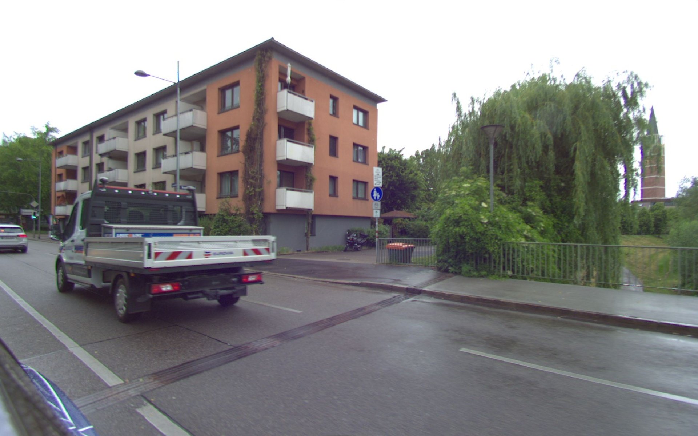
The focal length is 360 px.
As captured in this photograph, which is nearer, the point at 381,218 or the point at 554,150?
the point at 554,150

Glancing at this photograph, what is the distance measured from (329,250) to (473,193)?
13.6m

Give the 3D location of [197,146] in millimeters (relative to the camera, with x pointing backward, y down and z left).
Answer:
(-26345, -4989, 10642)

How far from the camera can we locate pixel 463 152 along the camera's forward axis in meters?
12.9

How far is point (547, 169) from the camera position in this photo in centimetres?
1324

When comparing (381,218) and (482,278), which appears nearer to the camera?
(482,278)

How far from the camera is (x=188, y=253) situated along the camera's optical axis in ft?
14.7

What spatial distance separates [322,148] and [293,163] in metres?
3.16

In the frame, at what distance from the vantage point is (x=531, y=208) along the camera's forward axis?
1180cm

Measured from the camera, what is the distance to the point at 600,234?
1278 centimetres

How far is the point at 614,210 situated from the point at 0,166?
84606mm

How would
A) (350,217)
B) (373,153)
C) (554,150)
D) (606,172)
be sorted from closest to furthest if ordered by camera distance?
(606,172)
(554,150)
(350,217)
(373,153)

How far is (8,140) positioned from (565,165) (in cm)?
7846

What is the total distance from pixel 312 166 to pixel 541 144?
13520 millimetres

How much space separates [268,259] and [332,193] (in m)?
20.4

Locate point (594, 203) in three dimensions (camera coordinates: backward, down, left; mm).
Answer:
(-12990, -453, -8980)

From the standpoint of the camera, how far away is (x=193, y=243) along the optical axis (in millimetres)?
6732

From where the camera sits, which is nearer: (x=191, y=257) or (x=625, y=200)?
(x=191, y=257)

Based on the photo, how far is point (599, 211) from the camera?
1372 cm

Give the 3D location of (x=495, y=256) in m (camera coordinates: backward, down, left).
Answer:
(-10.65, 1.14, -4.46)

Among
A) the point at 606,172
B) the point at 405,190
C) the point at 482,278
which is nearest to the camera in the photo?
the point at 482,278

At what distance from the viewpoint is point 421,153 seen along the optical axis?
74202 mm

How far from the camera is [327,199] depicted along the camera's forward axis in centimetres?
2465
